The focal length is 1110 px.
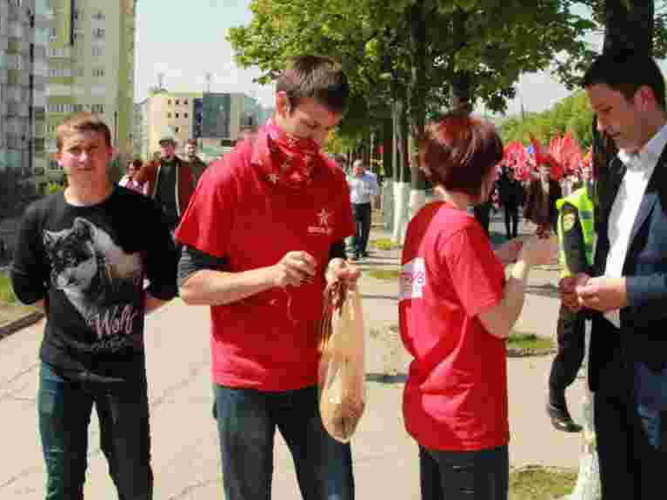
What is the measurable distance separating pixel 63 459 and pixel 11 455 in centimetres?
277

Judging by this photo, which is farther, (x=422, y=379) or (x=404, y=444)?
(x=404, y=444)

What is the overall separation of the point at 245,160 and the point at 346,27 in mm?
12942

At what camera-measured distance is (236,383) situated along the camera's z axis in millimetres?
3433

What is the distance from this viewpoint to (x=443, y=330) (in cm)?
326

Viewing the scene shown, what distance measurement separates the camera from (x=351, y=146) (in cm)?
6152

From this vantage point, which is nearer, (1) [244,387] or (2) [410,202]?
(1) [244,387]

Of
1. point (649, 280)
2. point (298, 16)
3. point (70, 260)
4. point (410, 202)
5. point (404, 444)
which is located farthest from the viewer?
point (298, 16)

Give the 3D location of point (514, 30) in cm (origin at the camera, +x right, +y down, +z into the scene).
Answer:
(184, -223, 1120)

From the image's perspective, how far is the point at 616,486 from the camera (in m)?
3.53

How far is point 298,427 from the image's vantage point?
140 inches

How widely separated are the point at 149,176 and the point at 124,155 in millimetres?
6963

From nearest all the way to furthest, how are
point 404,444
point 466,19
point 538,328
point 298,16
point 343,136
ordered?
point 404,444, point 538,328, point 466,19, point 298,16, point 343,136

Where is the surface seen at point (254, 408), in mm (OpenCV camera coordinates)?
(-246, 492, 3443)

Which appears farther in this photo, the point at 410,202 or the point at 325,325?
the point at 410,202

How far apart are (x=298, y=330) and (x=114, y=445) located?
45.2 inches

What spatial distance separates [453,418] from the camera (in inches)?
127

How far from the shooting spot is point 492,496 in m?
3.28

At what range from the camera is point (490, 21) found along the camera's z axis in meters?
10.6

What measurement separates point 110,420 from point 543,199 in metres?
2.02

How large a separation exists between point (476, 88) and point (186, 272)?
1967 cm

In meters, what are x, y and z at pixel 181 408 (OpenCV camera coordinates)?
(-1.09, 1.13, 7.92)

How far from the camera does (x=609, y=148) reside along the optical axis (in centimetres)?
481
